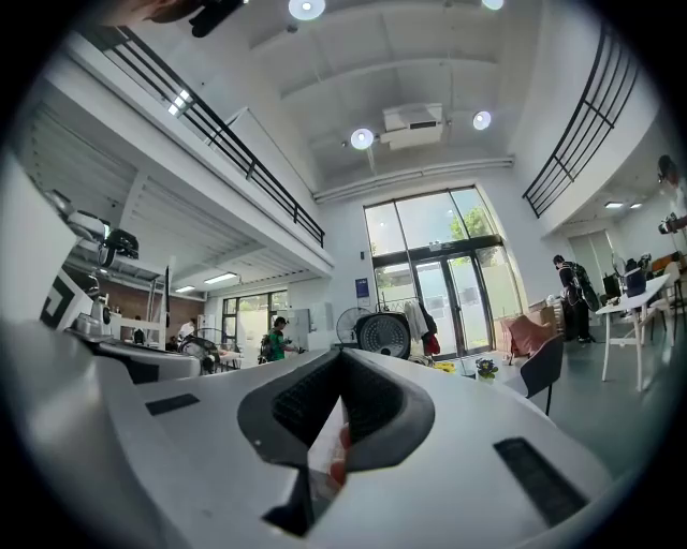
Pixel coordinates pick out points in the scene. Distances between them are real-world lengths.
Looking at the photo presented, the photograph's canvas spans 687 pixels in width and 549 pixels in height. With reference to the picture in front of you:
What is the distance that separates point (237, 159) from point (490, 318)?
18.760 ft

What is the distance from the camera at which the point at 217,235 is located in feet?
7.371

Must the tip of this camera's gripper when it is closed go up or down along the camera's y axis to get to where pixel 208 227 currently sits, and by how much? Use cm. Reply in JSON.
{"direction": "up", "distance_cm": 72.7}

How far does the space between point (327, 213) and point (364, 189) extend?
1.288 m

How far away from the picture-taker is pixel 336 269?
13.495 ft

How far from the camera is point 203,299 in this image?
5.263 m

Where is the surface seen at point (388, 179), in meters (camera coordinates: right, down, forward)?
(1.214, -2.513, 3.988)

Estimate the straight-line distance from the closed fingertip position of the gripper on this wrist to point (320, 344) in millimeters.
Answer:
3464

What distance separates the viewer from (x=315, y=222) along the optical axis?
4011mm

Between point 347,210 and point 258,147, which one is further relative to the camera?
point 347,210

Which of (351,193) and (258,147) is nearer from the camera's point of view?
(258,147)

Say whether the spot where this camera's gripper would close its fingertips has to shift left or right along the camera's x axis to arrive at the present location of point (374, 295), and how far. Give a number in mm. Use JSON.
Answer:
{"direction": "right", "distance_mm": 706}

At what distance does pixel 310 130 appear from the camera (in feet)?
10.812

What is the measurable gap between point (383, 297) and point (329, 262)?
155.7 centimetres

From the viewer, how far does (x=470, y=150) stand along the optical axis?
3.515 m

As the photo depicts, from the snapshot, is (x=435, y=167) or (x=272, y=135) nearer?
(x=272, y=135)

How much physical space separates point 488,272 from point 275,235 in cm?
461.3

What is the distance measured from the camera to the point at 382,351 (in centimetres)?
72.4

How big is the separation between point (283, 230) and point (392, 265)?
268.2 cm

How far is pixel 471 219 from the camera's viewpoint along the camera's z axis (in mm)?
3597

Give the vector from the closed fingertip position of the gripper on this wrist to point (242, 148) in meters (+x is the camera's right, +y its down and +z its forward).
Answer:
(-1.522, -1.919, 1.754)

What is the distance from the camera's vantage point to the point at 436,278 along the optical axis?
354.4 centimetres

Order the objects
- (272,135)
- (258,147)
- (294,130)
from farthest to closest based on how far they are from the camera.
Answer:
(294,130) > (272,135) > (258,147)

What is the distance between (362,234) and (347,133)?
107.42 inches

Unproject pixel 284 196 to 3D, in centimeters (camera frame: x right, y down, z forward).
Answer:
(-119.0, -153.4, 303.6)

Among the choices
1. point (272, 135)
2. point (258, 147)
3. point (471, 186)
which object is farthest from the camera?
point (471, 186)

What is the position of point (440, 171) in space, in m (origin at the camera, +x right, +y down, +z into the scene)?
(2.646, -2.749, 3.613)
